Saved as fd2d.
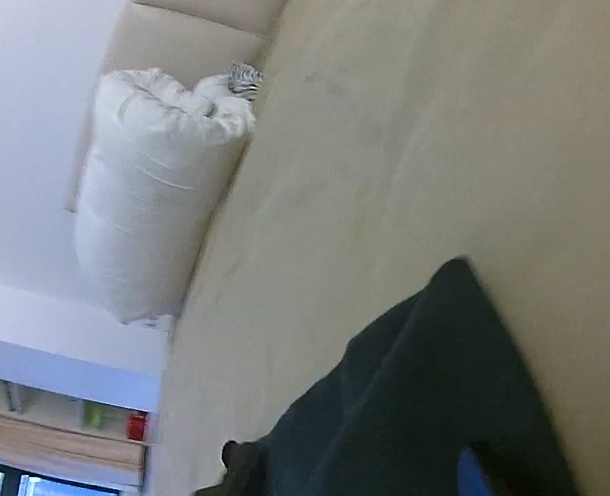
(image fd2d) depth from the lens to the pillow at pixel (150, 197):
106.6 centimetres
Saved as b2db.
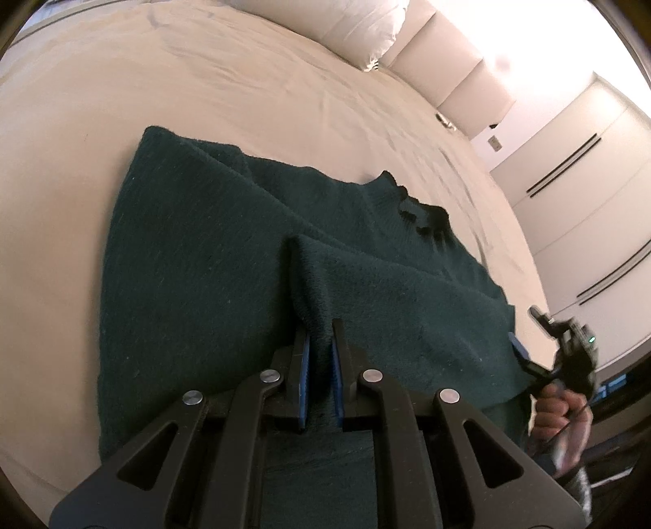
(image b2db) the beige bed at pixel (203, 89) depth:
18.6 centimetres
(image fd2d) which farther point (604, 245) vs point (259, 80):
Point (259, 80)
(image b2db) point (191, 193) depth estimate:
11.6 centimetres
